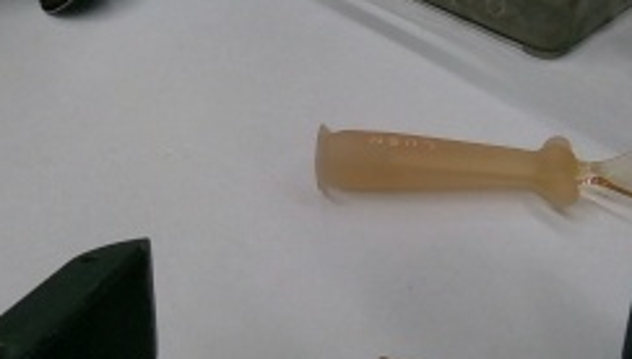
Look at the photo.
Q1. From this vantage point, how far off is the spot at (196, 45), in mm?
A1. About 261 mm

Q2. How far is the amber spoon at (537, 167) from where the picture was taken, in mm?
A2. About 169 mm

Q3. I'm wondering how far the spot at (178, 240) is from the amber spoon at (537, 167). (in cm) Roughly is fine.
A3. About 11 cm

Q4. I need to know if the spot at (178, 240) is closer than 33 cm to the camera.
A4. Yep

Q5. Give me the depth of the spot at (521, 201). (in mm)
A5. About 172 mm

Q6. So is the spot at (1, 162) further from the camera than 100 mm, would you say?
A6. Yep

